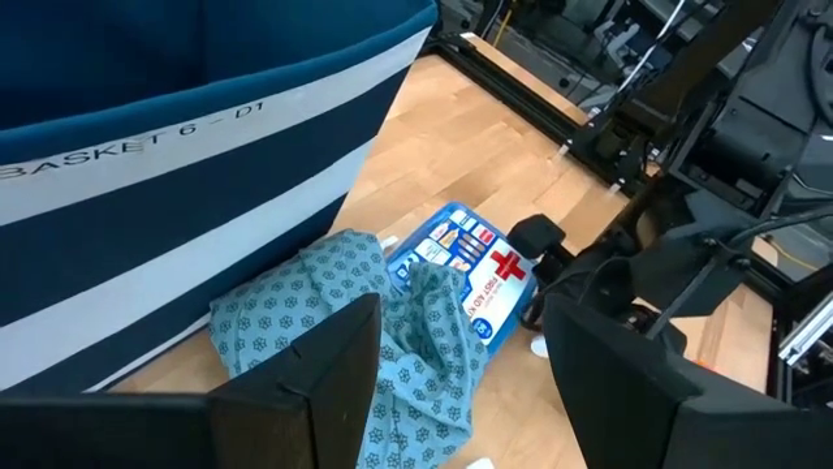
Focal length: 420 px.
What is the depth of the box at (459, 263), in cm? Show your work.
True size: about 13.7 cm
Opposite edges: (412, 231), (521, 306)
Apparent size = sqrt((521 - 412)^2 + (306 - 231)^2) = 132 px
Distance from the camera = focal length * true size / apparent size = 420 * 13.7 / 132 = 43.6 cm
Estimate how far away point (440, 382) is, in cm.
28.5
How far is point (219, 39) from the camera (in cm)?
39.1
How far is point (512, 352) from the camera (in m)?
0.451
